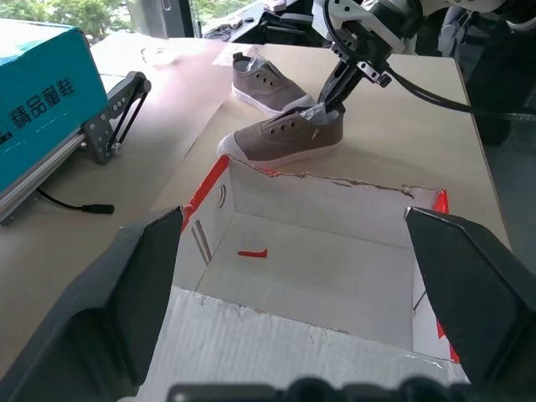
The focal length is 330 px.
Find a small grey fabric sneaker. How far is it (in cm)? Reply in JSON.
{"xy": [261, 87], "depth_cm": 49.3}
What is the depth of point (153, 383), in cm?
19.0
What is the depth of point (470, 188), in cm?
38.5
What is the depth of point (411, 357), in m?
0.184
